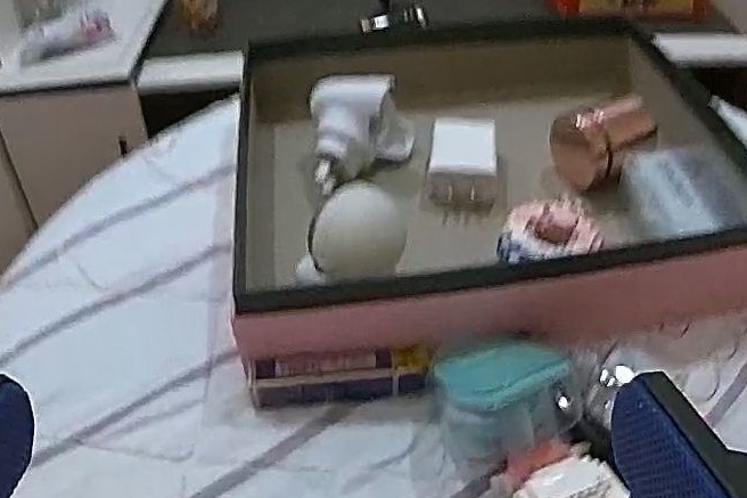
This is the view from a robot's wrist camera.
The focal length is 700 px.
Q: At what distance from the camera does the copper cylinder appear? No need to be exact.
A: 37 centimetres
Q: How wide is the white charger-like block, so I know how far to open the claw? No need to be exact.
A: 4 centimetres
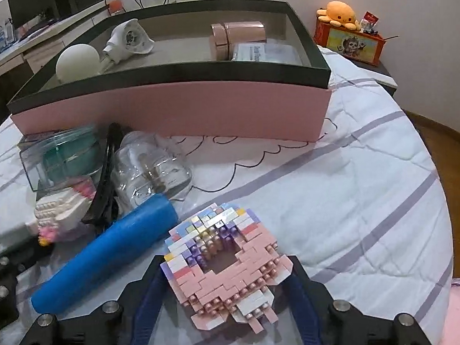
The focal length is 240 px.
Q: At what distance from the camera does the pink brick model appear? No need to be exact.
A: 11 centimetres
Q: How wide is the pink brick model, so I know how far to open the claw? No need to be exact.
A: 5 centimetres
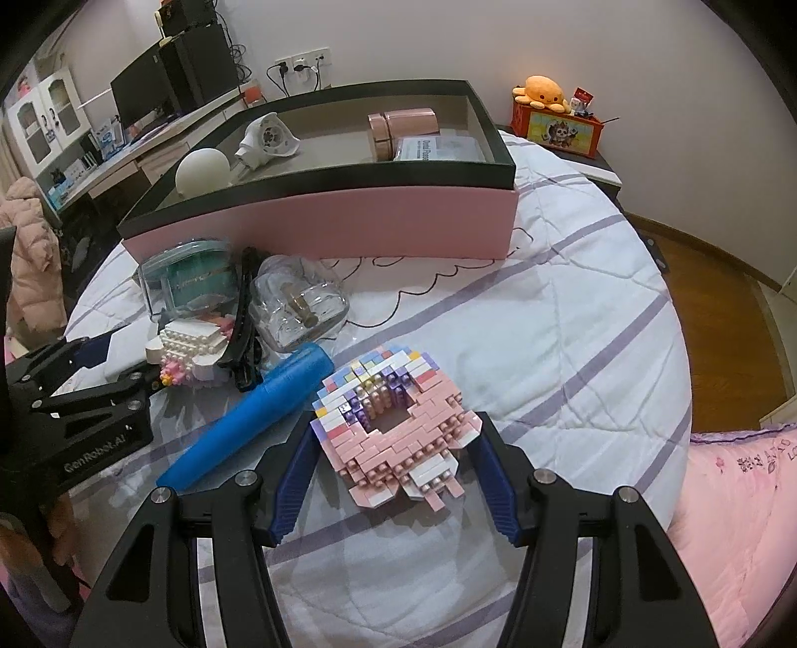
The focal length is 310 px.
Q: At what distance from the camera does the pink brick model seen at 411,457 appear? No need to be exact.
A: 9 centimetres
